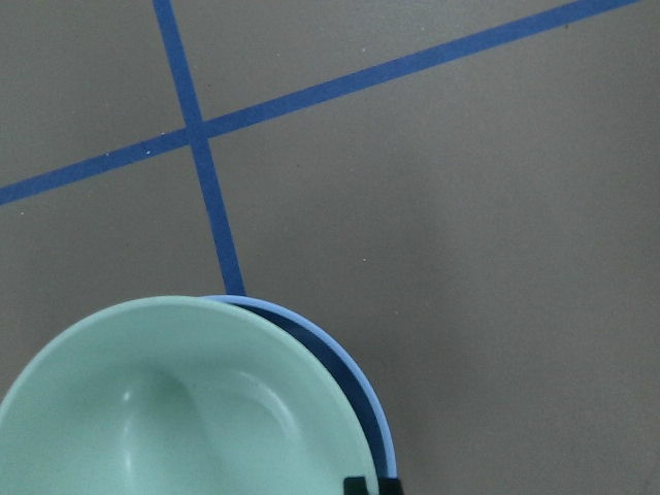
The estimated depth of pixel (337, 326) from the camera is 23.9 cm.
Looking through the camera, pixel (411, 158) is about 24.3 cm away.
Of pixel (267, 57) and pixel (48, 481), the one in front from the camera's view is pixel (48, 481).
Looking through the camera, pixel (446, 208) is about 23.8 cm away.
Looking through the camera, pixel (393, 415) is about 23.2 cm away.
